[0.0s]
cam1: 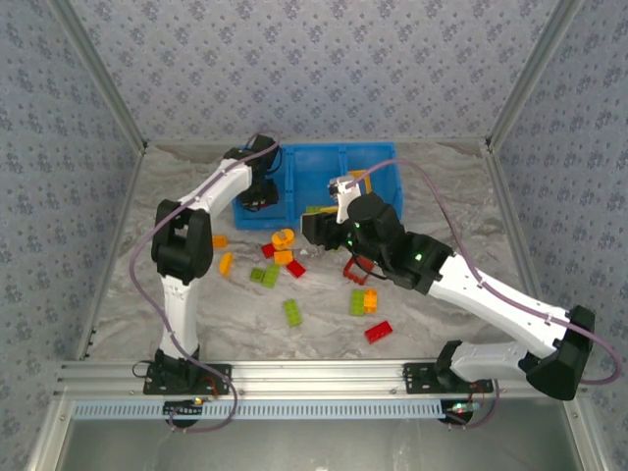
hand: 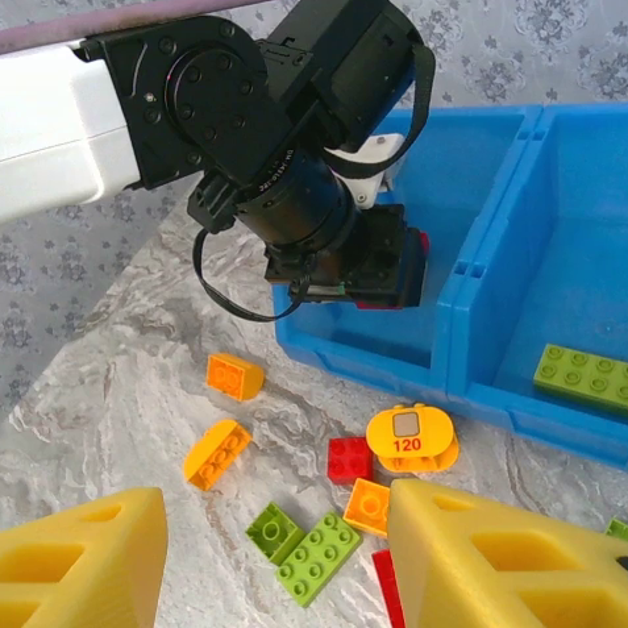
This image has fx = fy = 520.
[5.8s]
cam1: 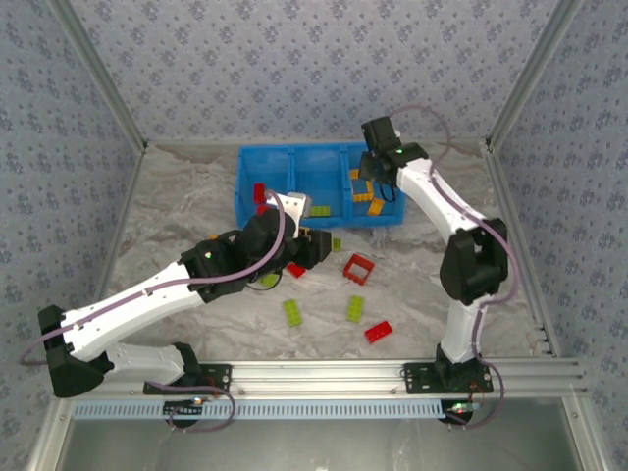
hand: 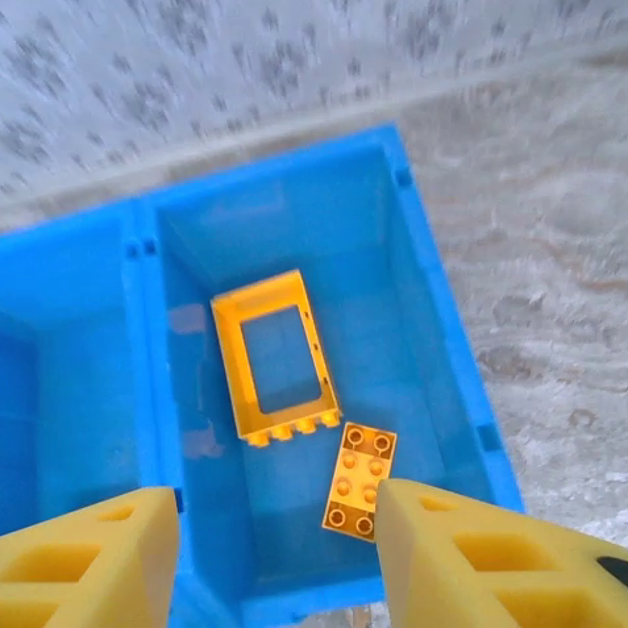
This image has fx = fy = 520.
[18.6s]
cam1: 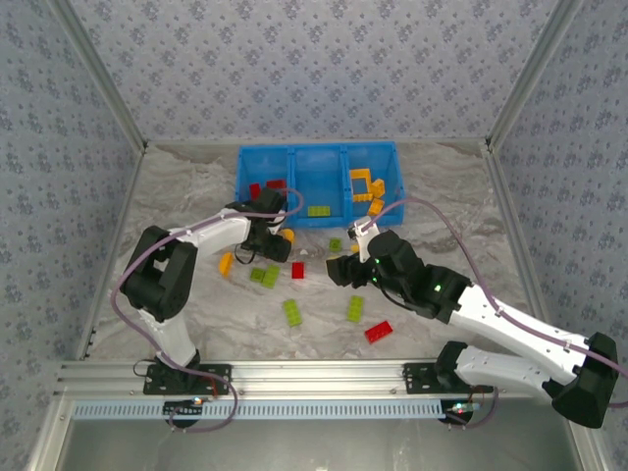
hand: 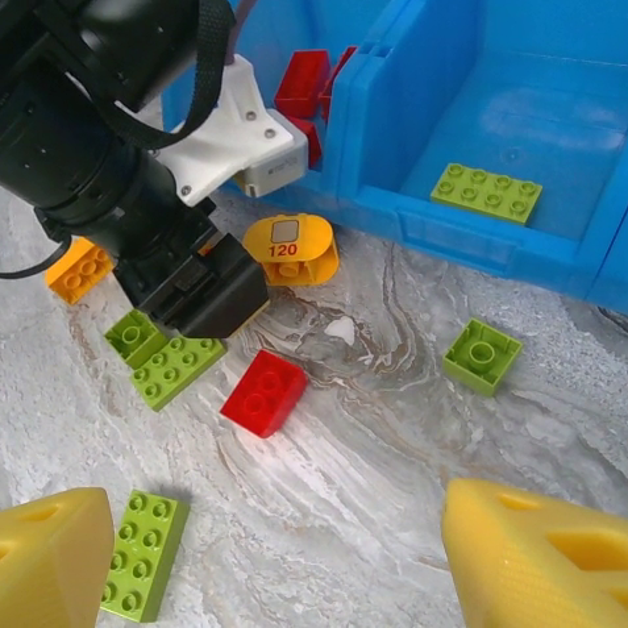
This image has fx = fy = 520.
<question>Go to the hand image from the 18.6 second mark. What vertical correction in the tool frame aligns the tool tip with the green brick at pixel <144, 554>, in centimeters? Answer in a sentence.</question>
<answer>Seen from the wrist camera, the green brick at pixel <144, 554> sits off the gripper axis vertically, at 17.2 cm down.</answer>
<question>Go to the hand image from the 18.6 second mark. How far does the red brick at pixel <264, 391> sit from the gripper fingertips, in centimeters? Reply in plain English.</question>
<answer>Distance from the fingertips to the red brick at pixel <264, 391>: 21.9 cm.</answer>
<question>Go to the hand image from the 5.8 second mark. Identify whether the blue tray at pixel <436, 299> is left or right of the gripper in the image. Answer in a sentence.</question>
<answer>The blue tray at pixel <436, 299> is positioned to the gripper's right.</answer>
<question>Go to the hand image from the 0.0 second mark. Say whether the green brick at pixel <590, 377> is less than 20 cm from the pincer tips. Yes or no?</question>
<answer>No</answer>
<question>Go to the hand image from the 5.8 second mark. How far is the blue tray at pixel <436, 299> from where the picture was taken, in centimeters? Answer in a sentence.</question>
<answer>The distance from the camera to the blue tray at pixel <436, 299> is 24.1 cm.</answer>
